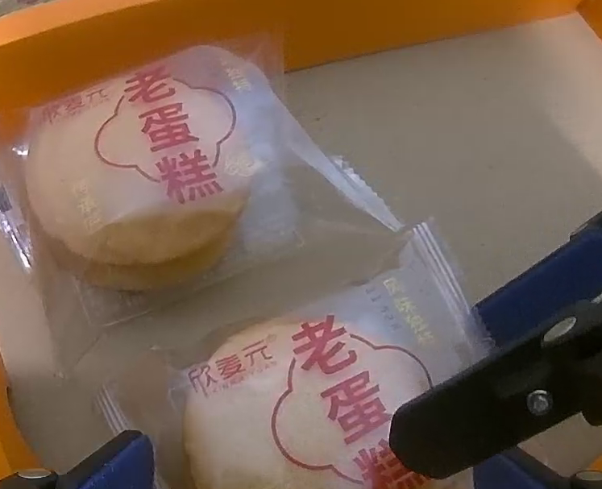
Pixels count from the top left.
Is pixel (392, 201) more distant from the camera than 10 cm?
yes
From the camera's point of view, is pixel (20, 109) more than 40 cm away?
no
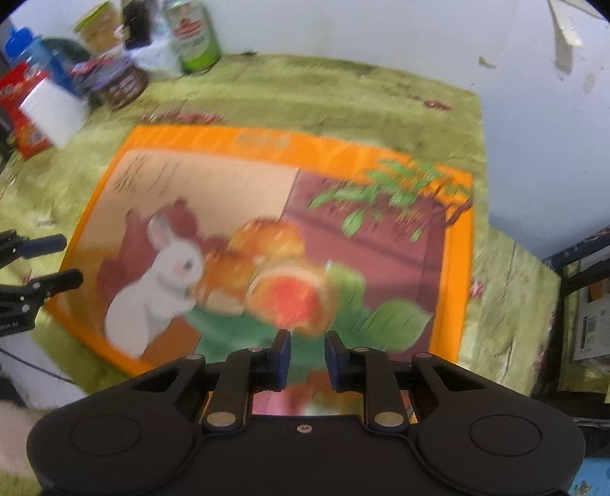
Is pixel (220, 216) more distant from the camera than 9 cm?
yes
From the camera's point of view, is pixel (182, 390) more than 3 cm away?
yes
